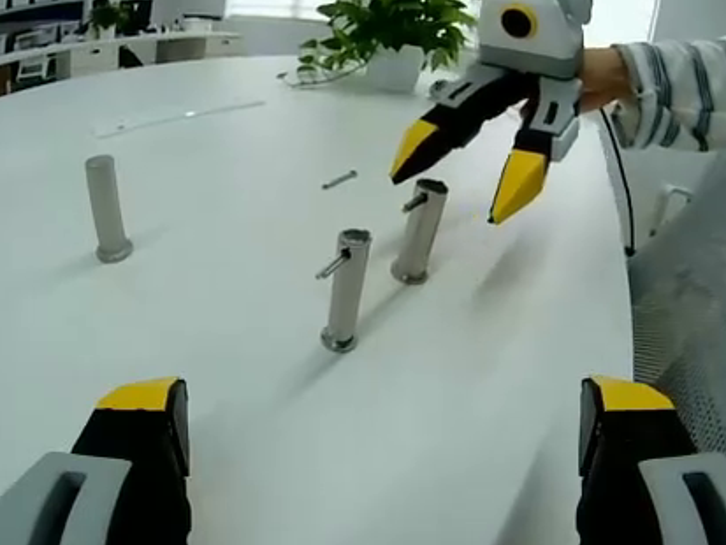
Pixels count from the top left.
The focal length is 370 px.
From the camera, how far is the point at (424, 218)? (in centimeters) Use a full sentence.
The estimated depth of the point at (424, 218) from the camera is 21.0 cm.
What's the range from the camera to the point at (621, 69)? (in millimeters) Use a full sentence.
The point at (621, 69) is at a depth of 220 mm.
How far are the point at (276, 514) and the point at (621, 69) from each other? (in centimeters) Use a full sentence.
As the crow flies, the point at (276, 514) to the point at (621, 69) is 37.0 cm.
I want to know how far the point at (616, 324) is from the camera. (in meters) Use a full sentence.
The point at (616, 324) appears at a camera distance of 0.228 m.
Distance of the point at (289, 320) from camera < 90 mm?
No
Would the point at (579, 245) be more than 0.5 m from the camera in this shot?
No
